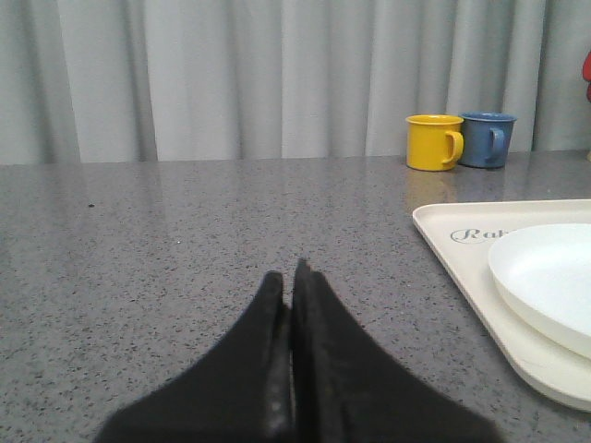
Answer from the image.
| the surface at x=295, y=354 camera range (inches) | 4.2 |
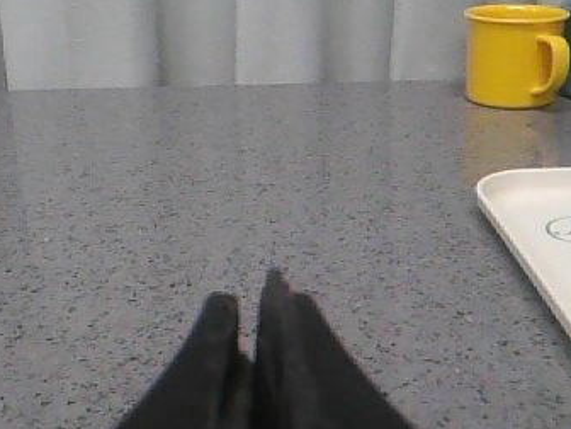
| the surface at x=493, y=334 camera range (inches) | 12.7 |
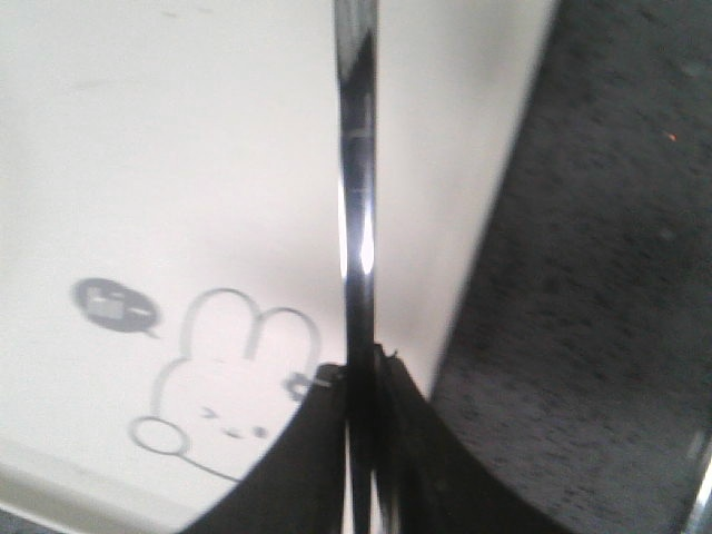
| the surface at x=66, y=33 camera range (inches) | 7.3 |
